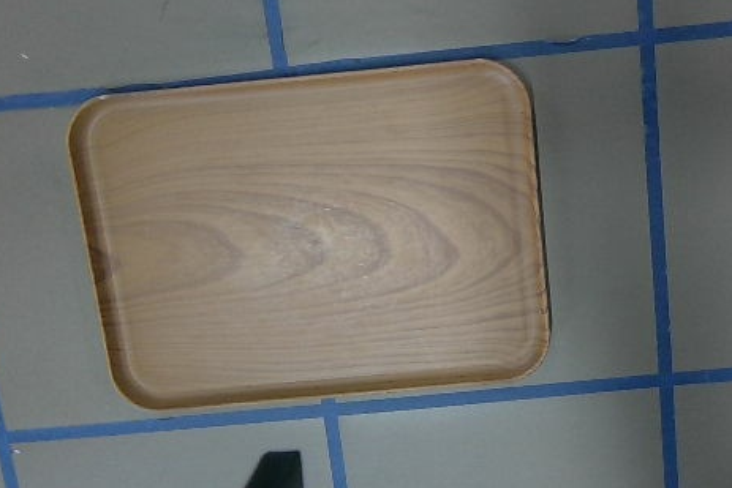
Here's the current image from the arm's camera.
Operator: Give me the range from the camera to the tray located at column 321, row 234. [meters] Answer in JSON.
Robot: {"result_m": 0.505}
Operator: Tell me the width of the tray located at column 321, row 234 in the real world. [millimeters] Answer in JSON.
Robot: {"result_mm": 313}
